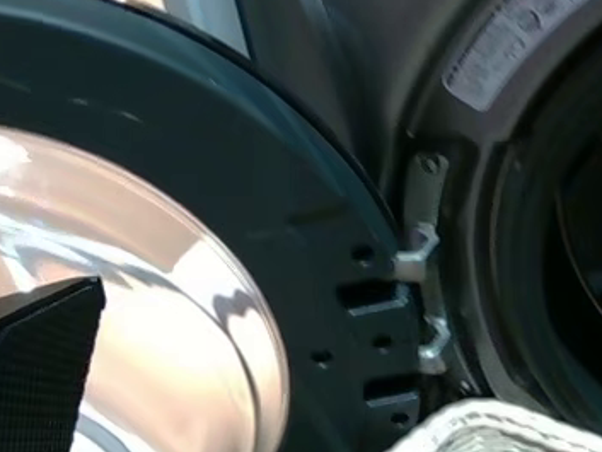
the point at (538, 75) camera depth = 10.9 inches
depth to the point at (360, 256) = 12.5 inches
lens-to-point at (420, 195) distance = 13.6 inches
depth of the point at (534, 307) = 13.5 inches
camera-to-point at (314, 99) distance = 13.1 inches
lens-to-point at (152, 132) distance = 10.9 inches
